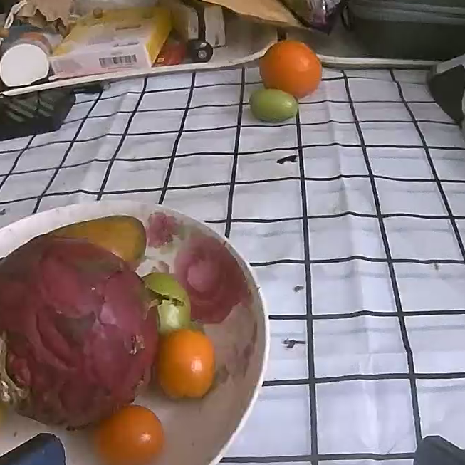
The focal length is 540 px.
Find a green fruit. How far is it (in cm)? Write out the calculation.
Pixel: (273, 105)
Opposite edges: (250, 104), (297, 107)
Size in pixels = sqrt((297 - 250)^2 + (107 - 104)^2) = 47 px
Actual size: about 3.6 cm
Distance = focal length * actual size / size in pixels = 540 * 3.6 / 47 = 41.4 cm
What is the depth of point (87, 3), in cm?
52.3
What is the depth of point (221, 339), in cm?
24.9
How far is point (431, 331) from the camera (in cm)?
25.4
